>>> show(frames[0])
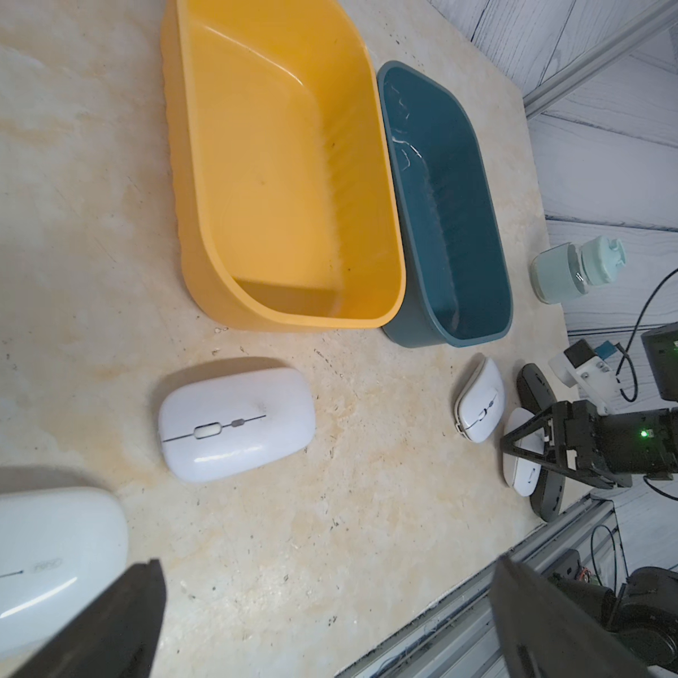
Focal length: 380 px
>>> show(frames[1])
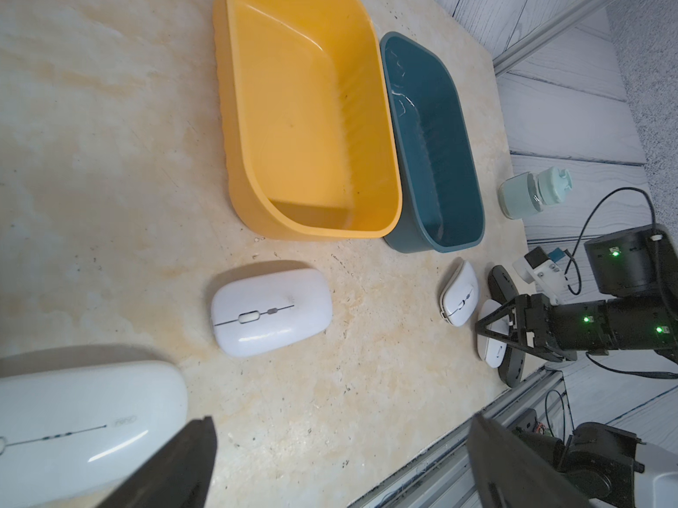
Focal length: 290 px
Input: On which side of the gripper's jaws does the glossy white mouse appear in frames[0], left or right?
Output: Right
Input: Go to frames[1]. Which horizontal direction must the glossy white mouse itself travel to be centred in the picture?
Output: Left
